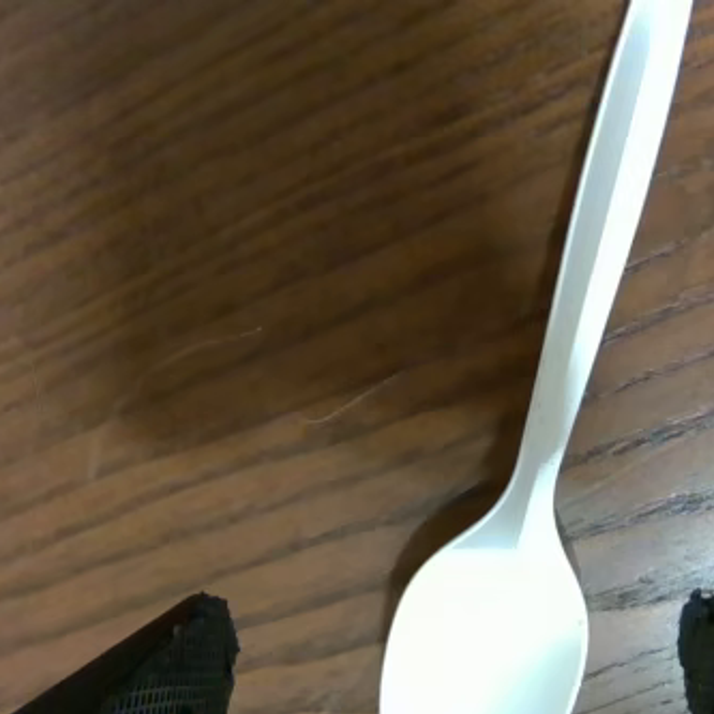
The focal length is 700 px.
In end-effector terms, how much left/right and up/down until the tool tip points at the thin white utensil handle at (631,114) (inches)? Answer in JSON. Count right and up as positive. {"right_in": 1.3, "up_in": 2.4}
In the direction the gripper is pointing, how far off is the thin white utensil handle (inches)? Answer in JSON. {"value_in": 2.3}
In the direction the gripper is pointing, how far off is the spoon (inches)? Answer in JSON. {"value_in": 1.0}
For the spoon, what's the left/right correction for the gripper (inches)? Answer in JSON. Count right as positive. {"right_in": 0.3}
